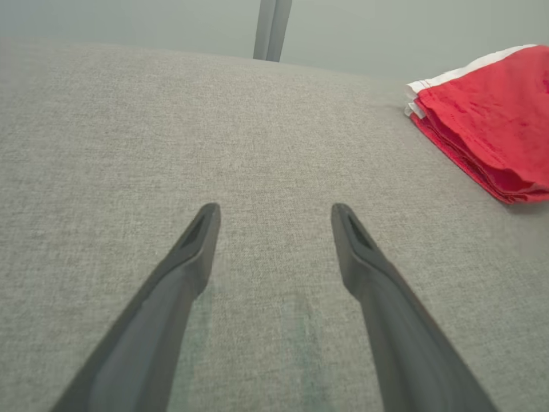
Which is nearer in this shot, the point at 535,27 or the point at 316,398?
the point at 316,398

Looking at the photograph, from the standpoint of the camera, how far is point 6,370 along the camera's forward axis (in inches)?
3.70

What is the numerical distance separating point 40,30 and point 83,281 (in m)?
0.623

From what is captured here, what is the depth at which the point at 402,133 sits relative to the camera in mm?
263

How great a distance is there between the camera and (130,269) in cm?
12.6

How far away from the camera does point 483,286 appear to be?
0.165 m

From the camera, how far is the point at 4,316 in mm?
103

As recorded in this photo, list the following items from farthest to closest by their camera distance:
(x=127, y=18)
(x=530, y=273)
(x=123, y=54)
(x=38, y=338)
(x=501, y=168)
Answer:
1. (x=127, y=18)
2. (x=123, y=54)
3. (x=501, y=168)
4. (x=530, y=273)
5. (x=38, y=338)

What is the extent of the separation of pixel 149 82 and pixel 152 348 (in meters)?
0.235

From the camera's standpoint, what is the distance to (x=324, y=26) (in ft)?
1.999

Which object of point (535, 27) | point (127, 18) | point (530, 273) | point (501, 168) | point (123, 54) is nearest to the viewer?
point (530, 273)

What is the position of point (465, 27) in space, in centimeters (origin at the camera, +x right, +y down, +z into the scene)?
(49.1, -45.9, 69.4)

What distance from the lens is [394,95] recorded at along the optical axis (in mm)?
327

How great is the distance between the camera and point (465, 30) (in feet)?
2.294

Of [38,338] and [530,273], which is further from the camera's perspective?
[530,273]

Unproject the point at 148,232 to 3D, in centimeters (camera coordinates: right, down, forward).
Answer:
(-6.3, 1.3, 13.9)

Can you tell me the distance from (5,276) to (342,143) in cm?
22.1

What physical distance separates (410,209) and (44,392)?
20.9 centimetres

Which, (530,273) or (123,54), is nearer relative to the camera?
(530,273)

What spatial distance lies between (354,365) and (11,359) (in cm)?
13.5

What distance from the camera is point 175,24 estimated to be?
1.771 feet

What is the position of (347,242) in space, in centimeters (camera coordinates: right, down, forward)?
(2.3, 1.2, 8.9)

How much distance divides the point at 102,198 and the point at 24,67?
172mm
